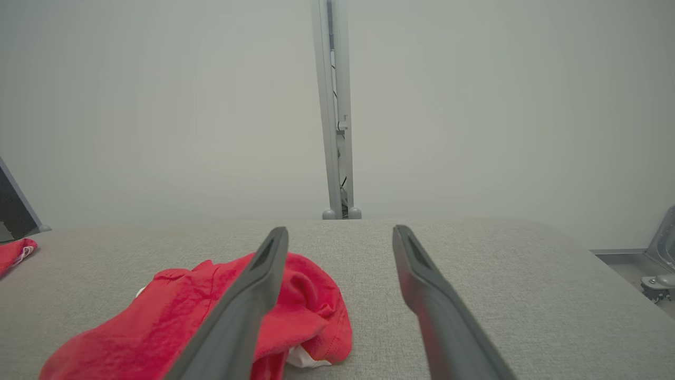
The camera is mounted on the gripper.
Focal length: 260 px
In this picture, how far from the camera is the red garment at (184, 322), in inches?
I'd say 7.9 inches.
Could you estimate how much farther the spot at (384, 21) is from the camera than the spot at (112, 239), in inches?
Just about 4.2 inches.
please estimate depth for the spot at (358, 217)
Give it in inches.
The spot at (358, 217) sits about 30.9 inches away.
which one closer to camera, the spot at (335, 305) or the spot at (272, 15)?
The spot at (335, 305) is closer to the camera.
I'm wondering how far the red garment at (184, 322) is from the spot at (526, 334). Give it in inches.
I'd say 11.8 inches.
